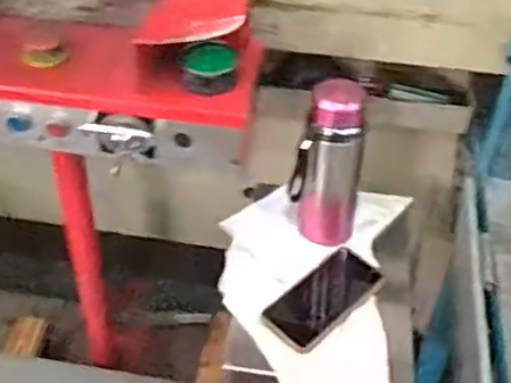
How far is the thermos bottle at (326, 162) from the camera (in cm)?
101.3
